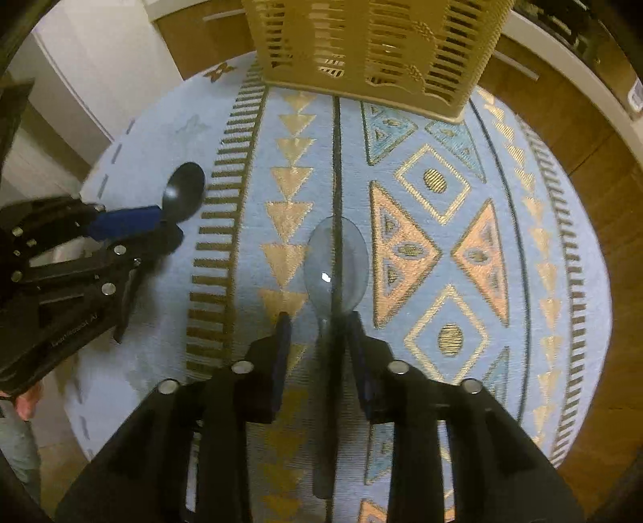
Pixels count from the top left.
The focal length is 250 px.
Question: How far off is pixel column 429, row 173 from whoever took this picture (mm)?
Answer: 150

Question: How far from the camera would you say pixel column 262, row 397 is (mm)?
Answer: 66

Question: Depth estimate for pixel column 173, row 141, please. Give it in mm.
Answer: 175

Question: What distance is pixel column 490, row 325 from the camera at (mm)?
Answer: 123

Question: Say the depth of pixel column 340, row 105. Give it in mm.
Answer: 170

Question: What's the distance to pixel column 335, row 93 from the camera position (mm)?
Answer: 170

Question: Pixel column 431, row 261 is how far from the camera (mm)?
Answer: 135

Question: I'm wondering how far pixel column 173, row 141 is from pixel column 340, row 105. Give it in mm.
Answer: 149

